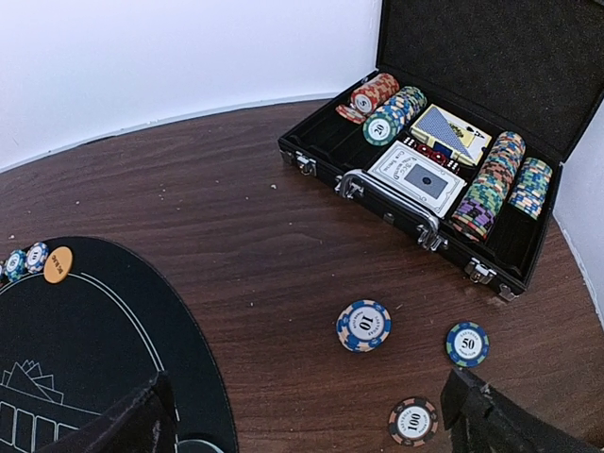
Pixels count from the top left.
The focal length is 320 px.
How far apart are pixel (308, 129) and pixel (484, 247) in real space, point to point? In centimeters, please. Best guess: 23.3 centimeters.
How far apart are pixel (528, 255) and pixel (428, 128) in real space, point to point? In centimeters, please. Best guess: 18.6 centimeters.
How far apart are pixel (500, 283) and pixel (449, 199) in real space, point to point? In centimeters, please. Best guess: 9.7 centimeters.
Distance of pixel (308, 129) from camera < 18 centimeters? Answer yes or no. no
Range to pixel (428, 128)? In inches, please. 13.9 inches.
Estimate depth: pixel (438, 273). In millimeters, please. About 282 millimeters from the camera.
